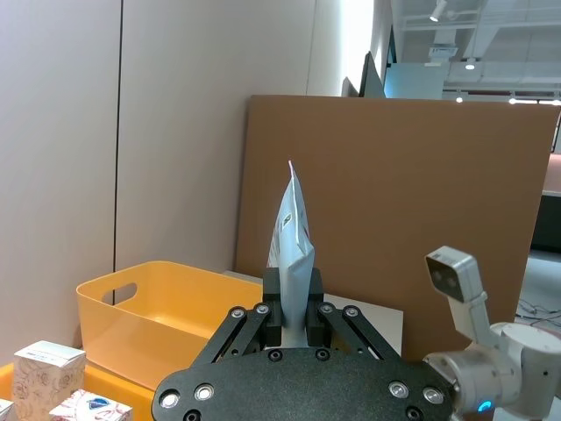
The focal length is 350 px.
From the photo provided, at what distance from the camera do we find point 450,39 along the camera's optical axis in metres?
3.885

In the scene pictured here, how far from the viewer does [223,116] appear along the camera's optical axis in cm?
86.6

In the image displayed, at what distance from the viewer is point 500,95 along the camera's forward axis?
387.2 centimetres

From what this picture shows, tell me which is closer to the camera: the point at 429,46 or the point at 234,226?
the point at 234,226

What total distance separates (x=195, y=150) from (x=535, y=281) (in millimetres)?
3467

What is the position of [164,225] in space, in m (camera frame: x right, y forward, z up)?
(-0.242, 0.724, -0.029)

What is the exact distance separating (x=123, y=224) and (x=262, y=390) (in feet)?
1.904

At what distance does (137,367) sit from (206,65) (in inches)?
24.27

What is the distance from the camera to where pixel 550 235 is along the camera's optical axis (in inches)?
122.69

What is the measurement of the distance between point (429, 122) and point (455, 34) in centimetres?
393.0

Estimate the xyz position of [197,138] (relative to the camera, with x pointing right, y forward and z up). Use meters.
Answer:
(-0.186, 0.783, 0.168)

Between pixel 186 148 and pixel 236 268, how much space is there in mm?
427

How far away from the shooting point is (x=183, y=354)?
0.446 meters

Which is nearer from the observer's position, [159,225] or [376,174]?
[159,225]

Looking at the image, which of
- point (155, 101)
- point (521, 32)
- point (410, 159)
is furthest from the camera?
point (521, 32)

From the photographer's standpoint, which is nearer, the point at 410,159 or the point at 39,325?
the point at 39,325

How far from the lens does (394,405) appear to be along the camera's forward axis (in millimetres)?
103

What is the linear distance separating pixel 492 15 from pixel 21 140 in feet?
14.651

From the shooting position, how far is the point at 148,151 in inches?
25.45

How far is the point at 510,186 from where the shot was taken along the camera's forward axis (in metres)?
0.726

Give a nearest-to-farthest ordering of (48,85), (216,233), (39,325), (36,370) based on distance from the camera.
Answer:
(36,370), (48,85), (39,325), (216,233)

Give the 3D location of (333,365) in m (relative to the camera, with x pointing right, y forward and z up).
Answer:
(0.019, 0.119, -0.053)

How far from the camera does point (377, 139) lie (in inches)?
32.70
